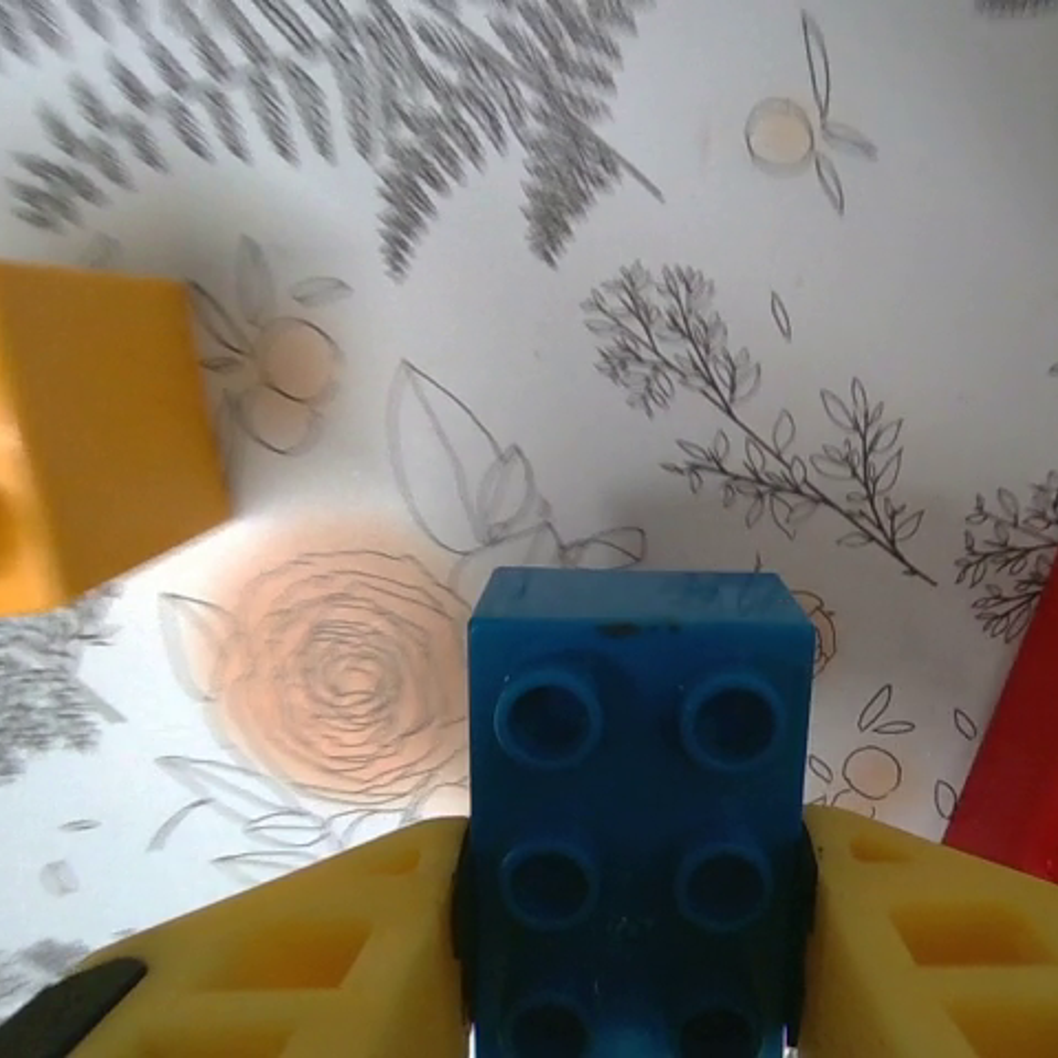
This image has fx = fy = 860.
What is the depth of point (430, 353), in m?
0.111
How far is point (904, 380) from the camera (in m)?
0.112
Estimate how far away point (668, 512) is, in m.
0.116
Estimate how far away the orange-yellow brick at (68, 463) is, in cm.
8.6
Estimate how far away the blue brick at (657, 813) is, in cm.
8.1
